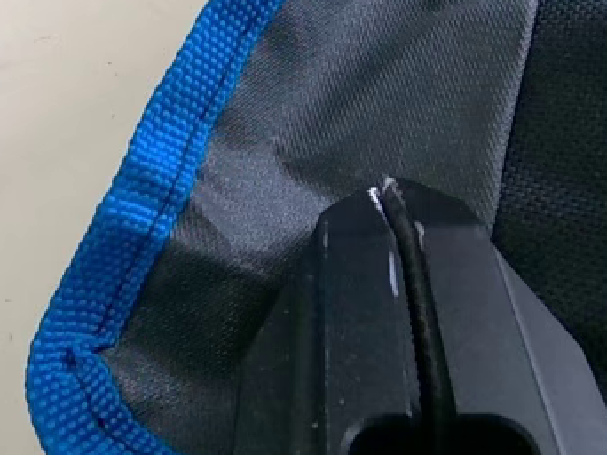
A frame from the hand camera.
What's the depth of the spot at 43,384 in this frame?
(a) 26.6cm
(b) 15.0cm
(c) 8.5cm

c

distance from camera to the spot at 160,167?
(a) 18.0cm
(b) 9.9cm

b

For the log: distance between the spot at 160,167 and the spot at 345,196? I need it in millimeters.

27mm

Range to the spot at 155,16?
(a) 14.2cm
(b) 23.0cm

a

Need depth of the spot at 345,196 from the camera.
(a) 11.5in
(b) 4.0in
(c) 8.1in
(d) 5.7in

b

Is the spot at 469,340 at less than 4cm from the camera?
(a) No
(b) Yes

a

